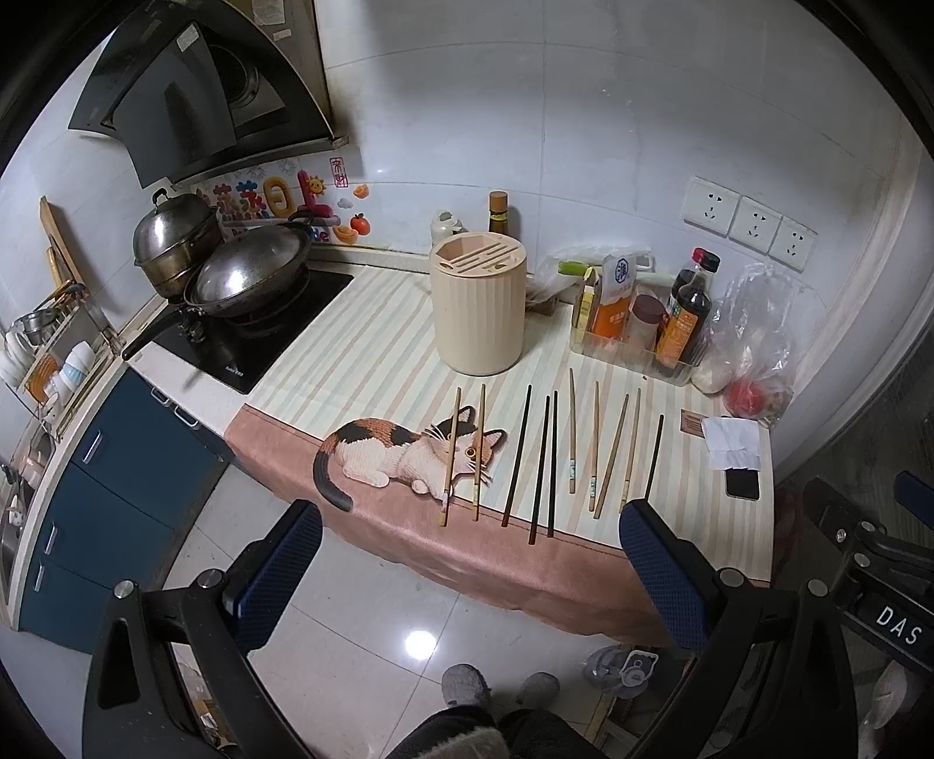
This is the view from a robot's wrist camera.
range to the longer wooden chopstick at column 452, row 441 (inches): 20.8
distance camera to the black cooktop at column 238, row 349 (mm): 685
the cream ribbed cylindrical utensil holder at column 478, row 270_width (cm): 13.9
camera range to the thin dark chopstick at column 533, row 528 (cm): 44.2
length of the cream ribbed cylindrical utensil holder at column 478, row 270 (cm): 23.7
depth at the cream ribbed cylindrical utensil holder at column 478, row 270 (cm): 46.3
